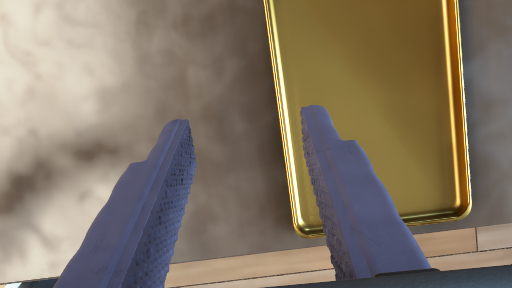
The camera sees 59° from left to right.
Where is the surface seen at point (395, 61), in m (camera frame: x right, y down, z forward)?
(0.084, -0.049, 0.270)

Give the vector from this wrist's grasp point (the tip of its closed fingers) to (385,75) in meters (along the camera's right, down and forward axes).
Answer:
(0.082, -0.038, 0.063)

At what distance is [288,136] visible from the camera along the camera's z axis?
0.912 feet

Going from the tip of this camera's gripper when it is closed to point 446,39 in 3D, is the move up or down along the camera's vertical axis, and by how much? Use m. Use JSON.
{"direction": "up", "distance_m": 0.058}

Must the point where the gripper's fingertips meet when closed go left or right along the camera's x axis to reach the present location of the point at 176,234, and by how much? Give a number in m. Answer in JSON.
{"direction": "left", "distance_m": 0.023}

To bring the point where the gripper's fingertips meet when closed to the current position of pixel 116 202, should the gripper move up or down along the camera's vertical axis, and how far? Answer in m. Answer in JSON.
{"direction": "down", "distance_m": 0.021}

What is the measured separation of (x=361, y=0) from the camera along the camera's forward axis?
0.867ft

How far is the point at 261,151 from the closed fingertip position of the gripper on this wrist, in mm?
77

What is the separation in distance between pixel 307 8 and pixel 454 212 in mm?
155

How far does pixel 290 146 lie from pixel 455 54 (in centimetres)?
11.0

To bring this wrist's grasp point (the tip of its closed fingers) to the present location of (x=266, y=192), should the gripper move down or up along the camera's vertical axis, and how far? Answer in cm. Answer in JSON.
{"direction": "down", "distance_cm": 3.4}

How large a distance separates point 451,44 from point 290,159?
117 millimetres

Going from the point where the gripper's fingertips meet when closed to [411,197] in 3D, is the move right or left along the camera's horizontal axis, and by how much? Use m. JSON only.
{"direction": "right", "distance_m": 0.102}

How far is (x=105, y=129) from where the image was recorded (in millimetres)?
285

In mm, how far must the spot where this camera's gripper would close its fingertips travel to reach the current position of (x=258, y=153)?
77

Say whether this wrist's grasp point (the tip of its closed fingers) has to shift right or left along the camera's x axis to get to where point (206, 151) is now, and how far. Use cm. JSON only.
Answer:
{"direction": "left", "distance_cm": 2.7}

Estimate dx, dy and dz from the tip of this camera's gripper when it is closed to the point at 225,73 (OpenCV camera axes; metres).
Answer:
(-0.015, -0.040, 0.068)

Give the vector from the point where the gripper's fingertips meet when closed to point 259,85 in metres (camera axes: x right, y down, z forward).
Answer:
(0.006, -0.033, 0.069)

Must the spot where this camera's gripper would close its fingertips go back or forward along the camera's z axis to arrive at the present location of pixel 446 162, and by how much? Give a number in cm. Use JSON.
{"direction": "forward", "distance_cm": 7.0}

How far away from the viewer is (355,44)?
0.881ft
